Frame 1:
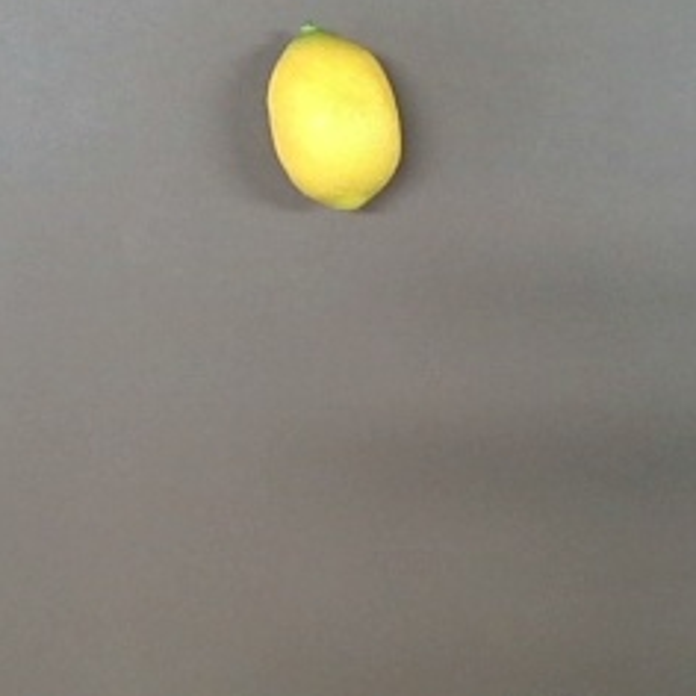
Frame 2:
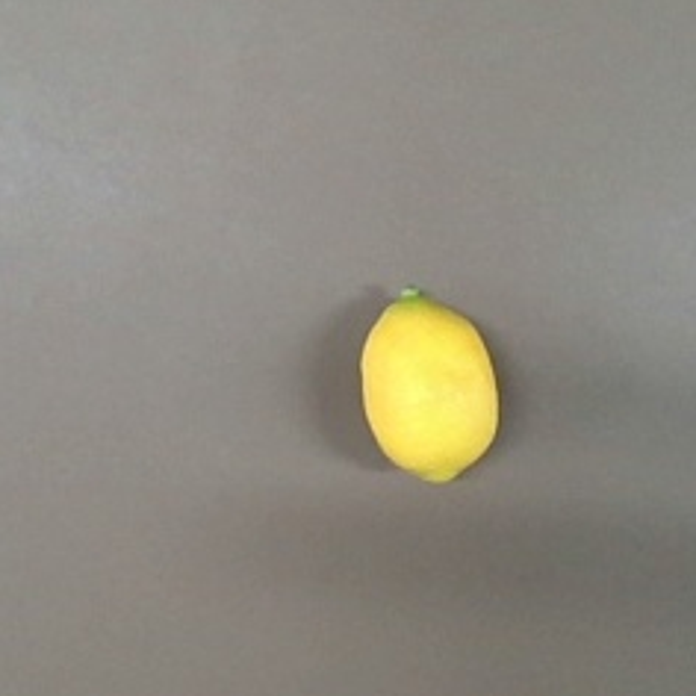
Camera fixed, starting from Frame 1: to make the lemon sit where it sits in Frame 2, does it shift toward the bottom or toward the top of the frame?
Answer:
toward the bottom
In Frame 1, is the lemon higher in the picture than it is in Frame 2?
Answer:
yes
